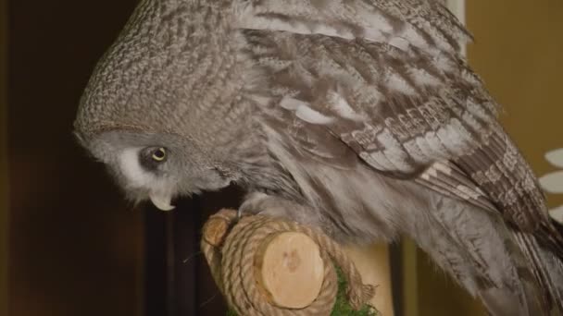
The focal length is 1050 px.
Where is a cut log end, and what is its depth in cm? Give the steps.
Pixel: (290, 270)
Edge pixels: (281, 233), (298, 308)
Size in pixels = √((298 − 281)² + (308 − 233)²) = 77 px
Actual size ≈ 7.5 cm
Depth = focal length × actual size / size in pixels = 1050 × 7.5 / 77 = 102.3 cm
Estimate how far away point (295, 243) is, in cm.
103.3
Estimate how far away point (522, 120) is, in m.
1.519
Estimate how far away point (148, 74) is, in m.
1.134
